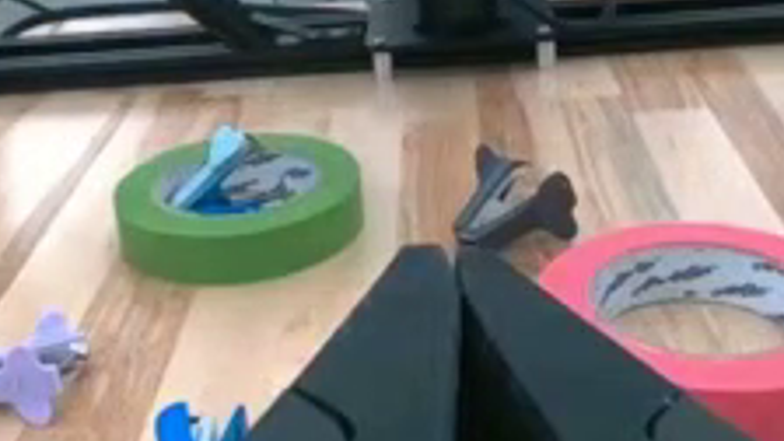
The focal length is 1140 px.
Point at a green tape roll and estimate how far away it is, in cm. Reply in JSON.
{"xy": [260, 246], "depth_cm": 50.4}
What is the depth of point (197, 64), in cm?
77.1
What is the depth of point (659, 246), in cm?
45.4
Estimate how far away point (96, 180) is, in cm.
62.7
